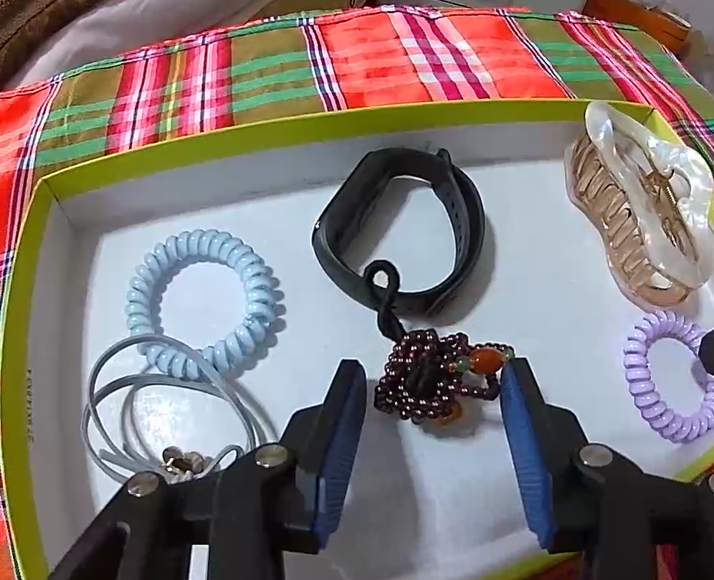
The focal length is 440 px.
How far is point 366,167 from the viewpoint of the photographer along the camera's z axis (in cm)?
15.3

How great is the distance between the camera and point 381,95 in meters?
0.195

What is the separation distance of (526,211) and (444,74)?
9.0 centimetres

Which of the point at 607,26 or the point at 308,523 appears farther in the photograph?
the point at 607,26

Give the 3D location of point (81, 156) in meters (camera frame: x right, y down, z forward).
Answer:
(-0.135, -0.059, 0.175)

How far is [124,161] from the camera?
0.460 ft

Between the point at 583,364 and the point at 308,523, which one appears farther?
the point at 583,364

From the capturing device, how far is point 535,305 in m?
0.151

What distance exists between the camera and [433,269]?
0.511 ft

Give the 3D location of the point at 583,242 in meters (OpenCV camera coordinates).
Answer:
(0.094, -0.019, 0.165)

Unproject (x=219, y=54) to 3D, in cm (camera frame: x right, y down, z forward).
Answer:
(-8.0, -12.6, 21.0)

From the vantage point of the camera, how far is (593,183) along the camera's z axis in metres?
0.159

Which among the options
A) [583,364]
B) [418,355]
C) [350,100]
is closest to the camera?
[418,355]

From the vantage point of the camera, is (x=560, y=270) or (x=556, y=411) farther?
(x=560, y=270)

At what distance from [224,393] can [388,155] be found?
0.100 metres

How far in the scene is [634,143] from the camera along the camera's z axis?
0.496ft

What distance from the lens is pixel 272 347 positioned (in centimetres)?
14.0

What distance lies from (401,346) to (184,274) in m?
0.083

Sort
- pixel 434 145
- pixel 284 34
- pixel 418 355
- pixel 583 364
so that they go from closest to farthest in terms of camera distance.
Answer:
pixel 418 355 < pixel 583 364 < pixel 434 145 < pixel 284 34

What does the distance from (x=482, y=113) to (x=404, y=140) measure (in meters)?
0.034

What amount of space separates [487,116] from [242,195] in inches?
4.02

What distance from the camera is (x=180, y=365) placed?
0.129 m

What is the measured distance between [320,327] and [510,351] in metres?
0.061
